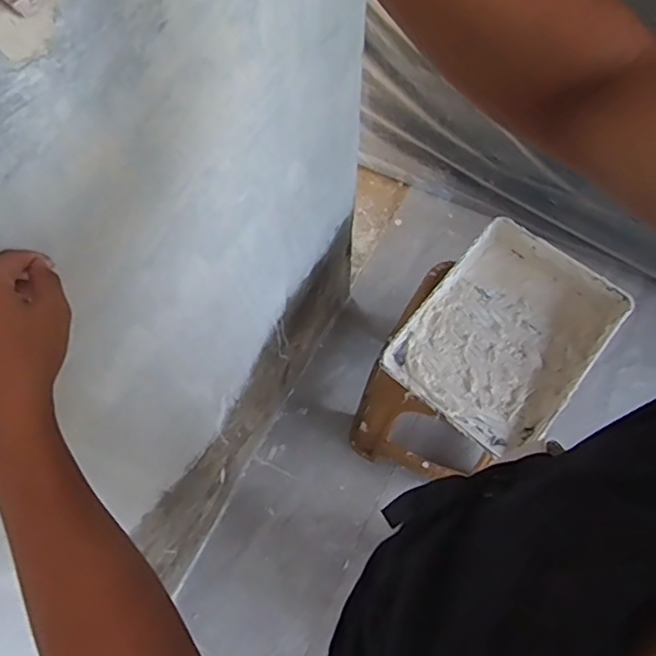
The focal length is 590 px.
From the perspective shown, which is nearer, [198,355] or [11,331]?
[11,331]

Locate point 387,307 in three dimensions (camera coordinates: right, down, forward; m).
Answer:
(0.154, -0.052, 1.517)

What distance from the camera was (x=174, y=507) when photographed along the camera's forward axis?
986 millimetres

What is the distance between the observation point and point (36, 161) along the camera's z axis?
1.317 ft

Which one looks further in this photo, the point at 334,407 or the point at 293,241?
the point at 334,407

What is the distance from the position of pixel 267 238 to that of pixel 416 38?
0.557m

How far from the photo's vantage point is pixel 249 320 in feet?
3.090

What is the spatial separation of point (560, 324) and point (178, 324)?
2.131 ft

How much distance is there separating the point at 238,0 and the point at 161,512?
0.732 meters

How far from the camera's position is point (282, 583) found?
4.160 feet

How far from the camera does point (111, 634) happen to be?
1.039ft

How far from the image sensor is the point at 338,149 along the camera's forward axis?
934 mm

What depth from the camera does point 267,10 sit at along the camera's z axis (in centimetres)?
57.3

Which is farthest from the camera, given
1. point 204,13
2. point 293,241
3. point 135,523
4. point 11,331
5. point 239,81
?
point 293,241

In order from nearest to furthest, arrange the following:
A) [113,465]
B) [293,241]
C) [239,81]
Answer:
[239,81]
[113,465]
[293,241]

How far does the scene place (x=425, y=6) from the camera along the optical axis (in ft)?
0.998

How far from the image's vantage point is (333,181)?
39.38 inches

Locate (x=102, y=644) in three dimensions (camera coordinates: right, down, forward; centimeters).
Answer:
(-12.0, 16.9, 31.3)

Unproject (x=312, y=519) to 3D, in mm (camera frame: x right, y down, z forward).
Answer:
(-36, 432, 1325)

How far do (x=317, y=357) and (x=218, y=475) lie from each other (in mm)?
431

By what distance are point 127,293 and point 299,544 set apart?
0.901m

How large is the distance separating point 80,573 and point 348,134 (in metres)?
0.771

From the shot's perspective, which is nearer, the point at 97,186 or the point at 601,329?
the point at 97,186
